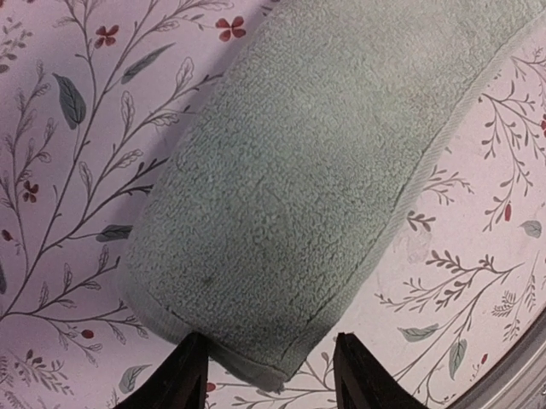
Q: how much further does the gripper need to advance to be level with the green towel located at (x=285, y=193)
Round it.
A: About 0.03 m.
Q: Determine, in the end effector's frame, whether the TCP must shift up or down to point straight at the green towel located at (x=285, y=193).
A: Up.
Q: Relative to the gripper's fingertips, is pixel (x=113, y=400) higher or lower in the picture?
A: Lower.
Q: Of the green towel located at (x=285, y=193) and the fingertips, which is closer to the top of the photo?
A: The green towel located at (x=285, y=193).
